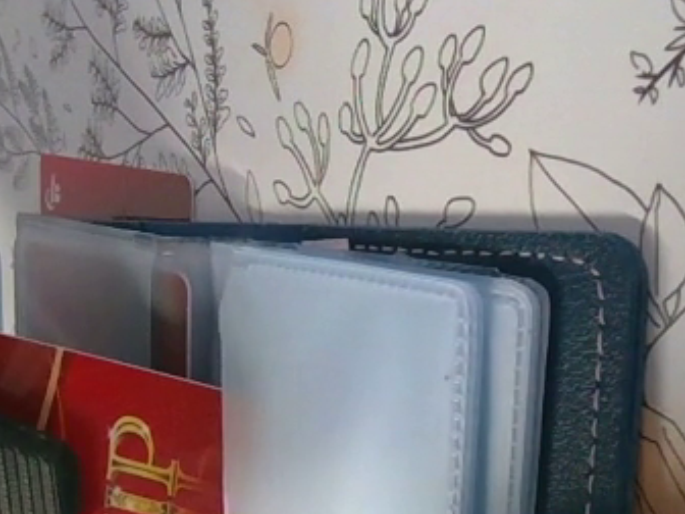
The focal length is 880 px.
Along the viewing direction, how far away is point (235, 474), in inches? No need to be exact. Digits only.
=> 5
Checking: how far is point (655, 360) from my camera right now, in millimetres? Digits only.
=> 85
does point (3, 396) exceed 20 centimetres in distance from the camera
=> no
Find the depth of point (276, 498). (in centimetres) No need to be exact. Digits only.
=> 13
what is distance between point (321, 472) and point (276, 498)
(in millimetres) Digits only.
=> 13
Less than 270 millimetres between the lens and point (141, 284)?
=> yes
